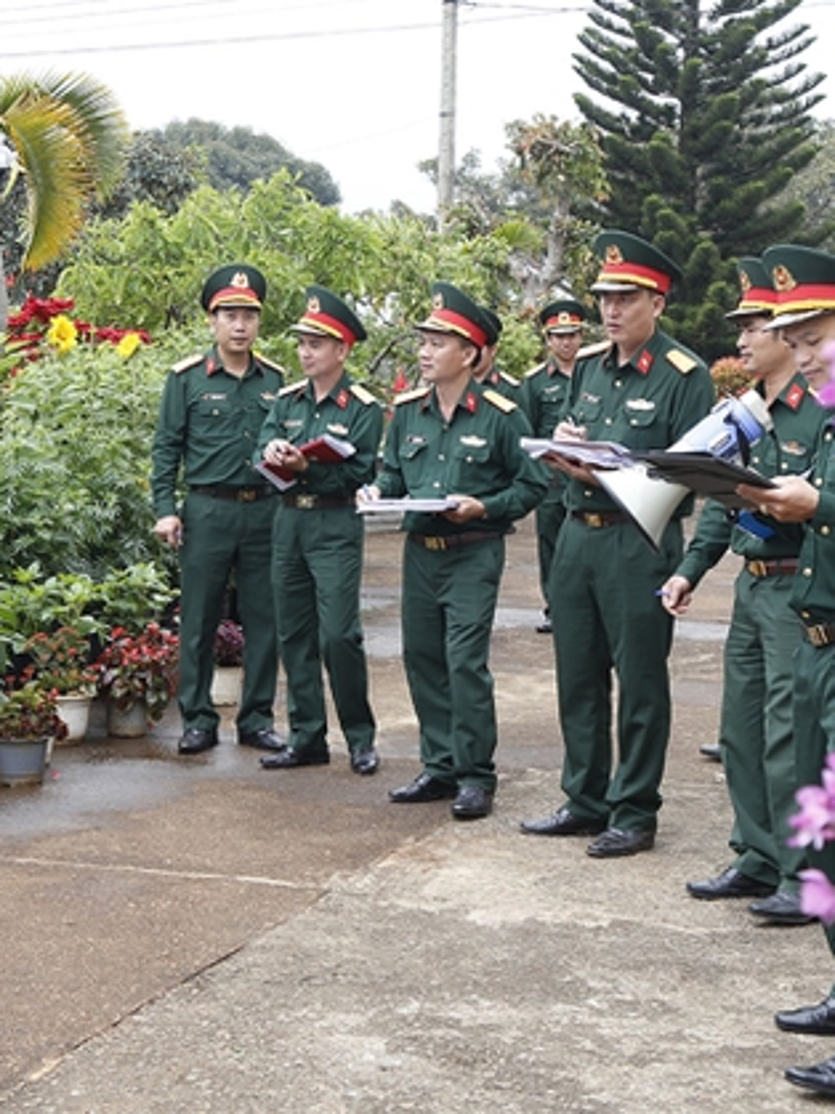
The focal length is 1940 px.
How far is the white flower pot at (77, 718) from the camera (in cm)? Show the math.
Edge pixels: (73, 693), (73, 743)
Actual size ≈ 21.0 cm
Size in the image = 743 − 693 = 50 px
Distance from the camera = focal length × actual size / size in the image = 1940 × 21.0 / 50 = 814.8 cm
